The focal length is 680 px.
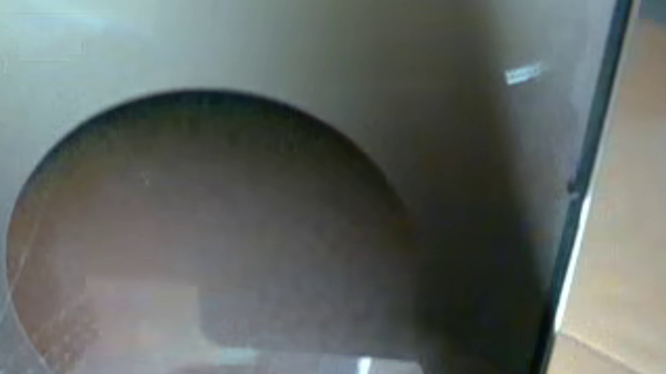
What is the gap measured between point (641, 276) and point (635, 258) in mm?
26

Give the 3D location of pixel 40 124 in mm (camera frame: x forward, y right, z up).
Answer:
(71, -32, 7)

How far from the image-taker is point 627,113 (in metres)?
0.96

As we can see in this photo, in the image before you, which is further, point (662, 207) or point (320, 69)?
point (662, 207)

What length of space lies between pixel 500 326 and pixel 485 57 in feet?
0.11

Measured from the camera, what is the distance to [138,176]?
0.246 ft

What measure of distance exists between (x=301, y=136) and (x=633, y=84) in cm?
97.5

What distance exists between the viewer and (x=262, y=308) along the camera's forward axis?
0.08 metres

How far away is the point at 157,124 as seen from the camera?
0.07 metres

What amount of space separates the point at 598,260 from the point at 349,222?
951 millimetres

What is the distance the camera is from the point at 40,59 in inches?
2.68

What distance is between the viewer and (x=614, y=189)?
0.96 meters

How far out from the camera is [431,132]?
7.7 centimetres

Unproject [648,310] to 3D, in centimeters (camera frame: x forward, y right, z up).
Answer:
(96.2, 40.7, -16.3)

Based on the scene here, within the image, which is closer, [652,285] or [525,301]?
[525,301]

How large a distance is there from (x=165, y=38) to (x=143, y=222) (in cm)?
2.2

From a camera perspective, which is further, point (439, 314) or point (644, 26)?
point (644, 26)

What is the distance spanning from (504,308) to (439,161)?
0.02m

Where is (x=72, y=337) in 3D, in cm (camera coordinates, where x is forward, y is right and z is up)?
(8.2, -3.3, -1.9)

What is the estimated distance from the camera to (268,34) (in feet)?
0.23

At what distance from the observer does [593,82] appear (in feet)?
0.26
